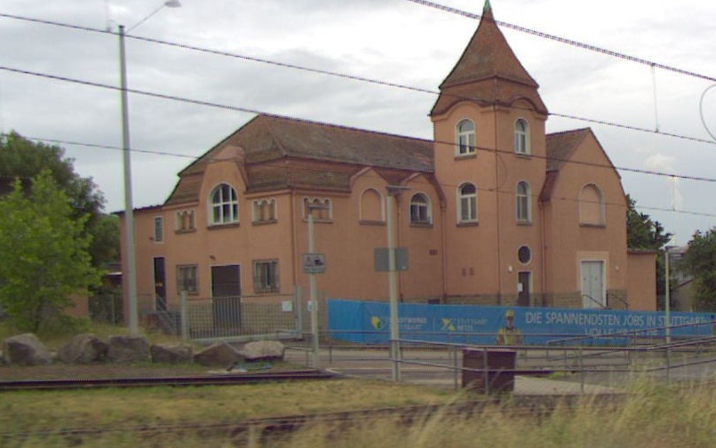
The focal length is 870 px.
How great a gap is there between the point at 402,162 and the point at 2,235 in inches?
964

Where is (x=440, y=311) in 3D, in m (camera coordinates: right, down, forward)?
(3.80, 3.84, 39.85)

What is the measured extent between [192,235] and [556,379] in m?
34.1

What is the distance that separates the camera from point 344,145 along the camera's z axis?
5104 centimetres

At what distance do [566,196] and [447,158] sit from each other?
7.90 metres

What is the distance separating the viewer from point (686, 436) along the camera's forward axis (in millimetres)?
8461

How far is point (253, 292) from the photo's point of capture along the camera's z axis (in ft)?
152

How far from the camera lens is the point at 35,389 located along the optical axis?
15457mm

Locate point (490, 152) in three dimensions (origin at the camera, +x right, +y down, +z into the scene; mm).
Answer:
(7664, -3929, 50063)

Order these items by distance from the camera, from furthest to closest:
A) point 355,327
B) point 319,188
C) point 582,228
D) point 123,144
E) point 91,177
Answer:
point 91,177, point 582,228, point 319,188, point 355,327, point 123,144

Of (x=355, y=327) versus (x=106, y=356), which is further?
(x=355, y=327)

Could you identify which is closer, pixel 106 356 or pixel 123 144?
pixel 106 356

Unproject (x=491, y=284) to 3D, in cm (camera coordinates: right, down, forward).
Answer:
(775, 326, 4978)

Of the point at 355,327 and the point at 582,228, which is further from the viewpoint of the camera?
the point at 582,228

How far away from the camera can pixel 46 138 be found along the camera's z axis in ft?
182

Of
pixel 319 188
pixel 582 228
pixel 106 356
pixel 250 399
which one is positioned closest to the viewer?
pixel 250 399

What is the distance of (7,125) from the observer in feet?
193

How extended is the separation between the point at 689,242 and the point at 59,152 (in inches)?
1789

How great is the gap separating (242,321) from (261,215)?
5.64 meters

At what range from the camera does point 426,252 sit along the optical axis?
170ft

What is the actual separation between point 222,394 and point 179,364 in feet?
22.4

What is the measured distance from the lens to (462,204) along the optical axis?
51.7m

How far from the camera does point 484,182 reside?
5039cm
